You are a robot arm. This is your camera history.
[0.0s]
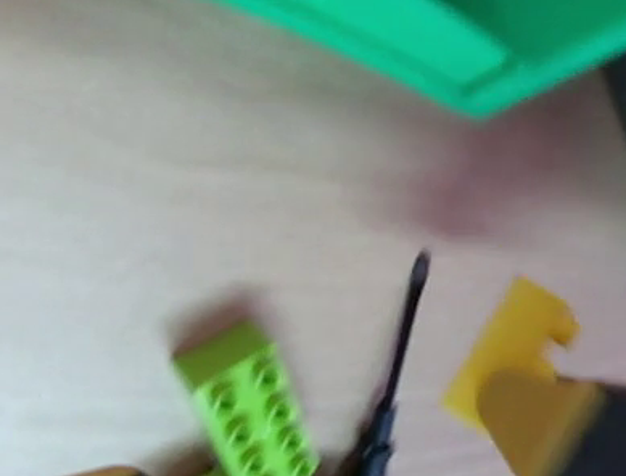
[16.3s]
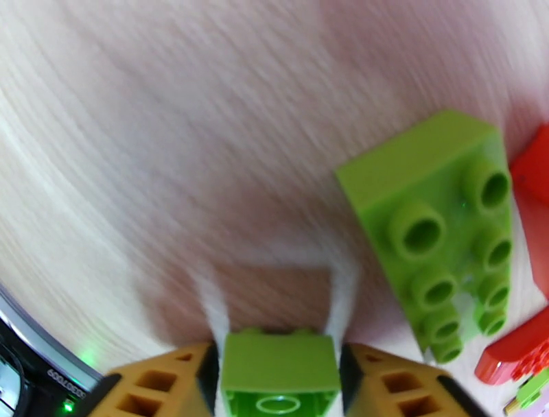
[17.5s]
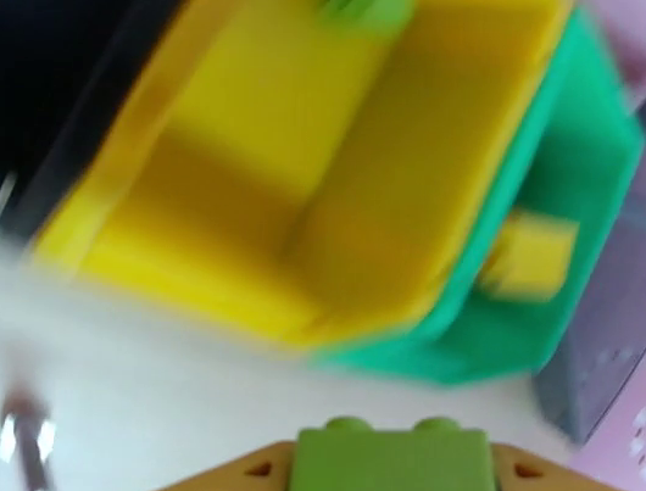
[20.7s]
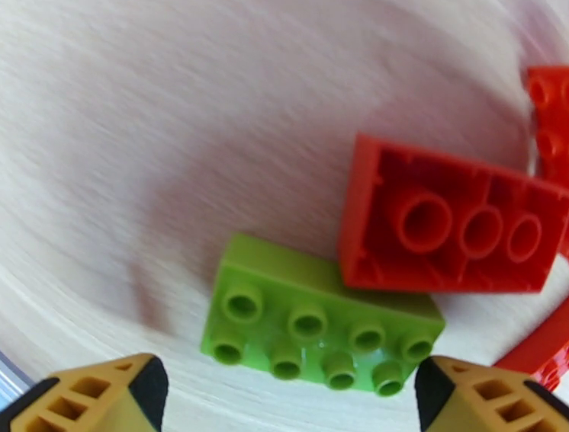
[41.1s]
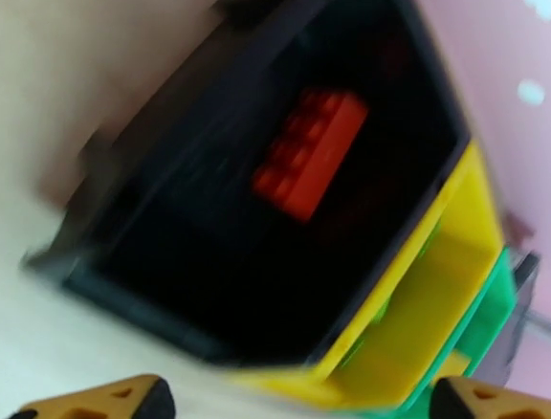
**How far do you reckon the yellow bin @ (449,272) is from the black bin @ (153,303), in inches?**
Approx. 8.4 inches.

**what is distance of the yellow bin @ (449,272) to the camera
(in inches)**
Approx. 10.8 inches.

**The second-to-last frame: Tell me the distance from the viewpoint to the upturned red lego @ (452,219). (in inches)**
Approx. 2.6 inches.

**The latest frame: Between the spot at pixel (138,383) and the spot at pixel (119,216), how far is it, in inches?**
Approx. 1.7 inches.

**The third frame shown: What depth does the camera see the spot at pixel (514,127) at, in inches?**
Approx. 6.8 inches.

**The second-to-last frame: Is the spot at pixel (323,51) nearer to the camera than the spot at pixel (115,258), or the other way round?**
The spot at pixel (323,51).

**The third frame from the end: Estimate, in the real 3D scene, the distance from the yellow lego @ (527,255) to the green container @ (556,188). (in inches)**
Approx. 3.2 inches.

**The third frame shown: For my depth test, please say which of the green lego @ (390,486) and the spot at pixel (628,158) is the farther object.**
The spot at pixel (628,158).

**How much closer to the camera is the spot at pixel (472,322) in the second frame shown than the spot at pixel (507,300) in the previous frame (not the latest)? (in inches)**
1.4 inches.

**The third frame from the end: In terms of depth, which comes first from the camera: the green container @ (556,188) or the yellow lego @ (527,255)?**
The yellow lego.

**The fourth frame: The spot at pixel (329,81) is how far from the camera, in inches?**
Approx. 3.0 inches.

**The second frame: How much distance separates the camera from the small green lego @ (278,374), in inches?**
Approx. 2.6 inches.

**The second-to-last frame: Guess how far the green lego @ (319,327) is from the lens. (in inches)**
Approx. 2.9 inches.

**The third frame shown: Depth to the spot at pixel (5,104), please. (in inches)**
Approx. 5.6 inches.

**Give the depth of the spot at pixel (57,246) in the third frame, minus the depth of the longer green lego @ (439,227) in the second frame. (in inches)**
3.4 inches.

